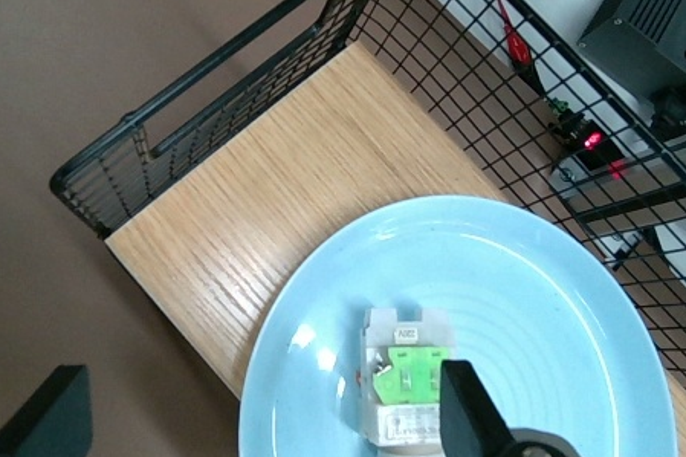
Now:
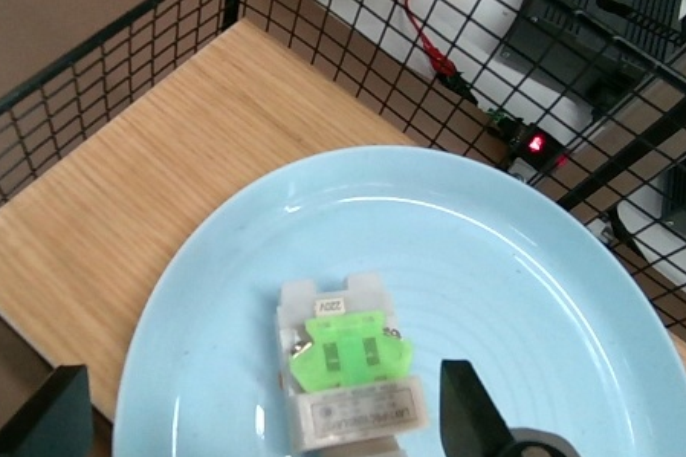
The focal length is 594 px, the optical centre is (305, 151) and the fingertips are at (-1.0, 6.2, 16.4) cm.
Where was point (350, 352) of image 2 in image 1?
[419, 377]
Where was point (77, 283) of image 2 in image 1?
[207, 276]
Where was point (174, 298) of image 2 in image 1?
[286, 306]
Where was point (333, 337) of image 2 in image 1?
[408, 364]
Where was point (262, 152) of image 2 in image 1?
[361, 177]
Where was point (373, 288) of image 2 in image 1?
[441, 322]
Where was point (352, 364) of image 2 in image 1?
[420, 387]
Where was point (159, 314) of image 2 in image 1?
[276, 318]
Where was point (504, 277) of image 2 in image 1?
[545, 313]
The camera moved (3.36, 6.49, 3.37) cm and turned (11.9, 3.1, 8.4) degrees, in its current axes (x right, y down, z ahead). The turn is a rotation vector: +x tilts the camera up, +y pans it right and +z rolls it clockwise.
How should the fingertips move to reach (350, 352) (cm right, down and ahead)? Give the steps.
Match in image 1: (419, 377)
Lens distortion: small
With the camera's turn undone = (419, 377) rotated by (-11.9, -3.1, -8.4) degrees = (441, 509)
Parallax in y = 509 - 352 = 157 px
Pixels from centre = 509 - 151 = 358 px
Depth = (focal length * move down - pixels from centre * move ahead) / parallax = (594 * 6.49 - 358 * 3.37) / 157 = (3855.06 - 1206.46) / 157 = 2648.6 / 157 = 16.9 cm
Right of the camera = (x - centre x) * depth / focal length = (350 - 305) * 16.9 / 594 = 1.3 cm
Down from the camera = (y - centre y) * depth / focal length = (352 - 151) * 16.9 / 594 = 5.7 cm
From the fingertips = (right, down, depth) - fingertips = (1.3, 5.7, 16.9) - (-1.0, 6.2, 16.4) = (2.3, -0.5, 0.5) cm
Between the fingers? maybe
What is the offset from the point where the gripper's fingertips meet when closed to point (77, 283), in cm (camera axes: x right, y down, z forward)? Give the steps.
Match in image 1: (207, 276)
Lens distortion: small
With the camera's turn undone = (207, 276) rotated by (-11.9, -3.1, -8.4) degrees = (196, 431)
Parallax in y = 431 - 283 = 148 px
Pixels from centre = 431 - 151 = 280 px
Depth = (focal length * move down - pixels from centre * move ahead) / parallax = (594 * 6.49 - 280 * 3.37) / 148 = (3855.06 - 943.6) / 148 = 2911.46 / 148 = 19.7 cm
Right of the camera = (x - centre x) * depth / focal length = (77 - 305) * 19.7 / 594 = -7.6 cm
Down from the camera = (y - centre y) * depth / focal length = (283 - 151) * 19.7 / 594 = 4.4 cm
From the fingertips = (right, down, depth) - fingertips = (-7.6, 4.4, 19.7) - (-1.0, 6.2, 16.4) = (-6.6, -1.8, 3.3) cm
Between the fingers? no
